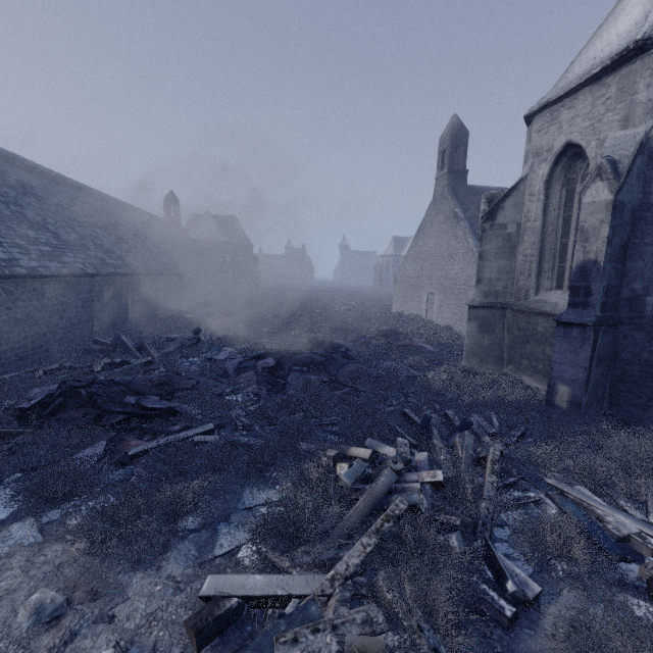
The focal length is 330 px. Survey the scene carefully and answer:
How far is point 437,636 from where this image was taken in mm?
2689

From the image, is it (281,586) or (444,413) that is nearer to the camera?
(281,586)

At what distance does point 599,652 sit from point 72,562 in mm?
4823

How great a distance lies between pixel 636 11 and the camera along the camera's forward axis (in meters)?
7.12

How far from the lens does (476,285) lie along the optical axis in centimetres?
988

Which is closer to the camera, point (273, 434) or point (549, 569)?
point (549, 569)

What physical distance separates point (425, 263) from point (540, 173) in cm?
1457

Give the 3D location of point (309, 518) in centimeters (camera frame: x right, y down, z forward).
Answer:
(-20, 232, 394)

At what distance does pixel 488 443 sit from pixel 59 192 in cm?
2483

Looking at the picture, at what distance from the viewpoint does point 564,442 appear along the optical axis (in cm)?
597

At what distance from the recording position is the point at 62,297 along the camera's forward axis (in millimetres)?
12148

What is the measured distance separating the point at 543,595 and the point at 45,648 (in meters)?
4.47

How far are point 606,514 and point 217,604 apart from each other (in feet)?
15.6

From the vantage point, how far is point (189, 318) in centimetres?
2111

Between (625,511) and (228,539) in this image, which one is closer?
(228,539)

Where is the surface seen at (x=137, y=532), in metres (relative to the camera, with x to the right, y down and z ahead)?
(-2.16, 2.35, 3.73)

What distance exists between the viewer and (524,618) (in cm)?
301

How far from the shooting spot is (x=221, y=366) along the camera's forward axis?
10039mm

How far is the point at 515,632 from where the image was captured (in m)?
2.91

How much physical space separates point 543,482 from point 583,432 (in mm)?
2480

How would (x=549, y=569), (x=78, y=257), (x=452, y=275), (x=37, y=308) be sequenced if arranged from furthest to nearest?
(x=452, y=275) > (x=78, y=257) > (x=37, y=308) > (x=549, y=569)

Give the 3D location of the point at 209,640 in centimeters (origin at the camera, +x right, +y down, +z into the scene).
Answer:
(-98, 264, 274)

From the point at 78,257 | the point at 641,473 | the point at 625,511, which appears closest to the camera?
the point at 625,511
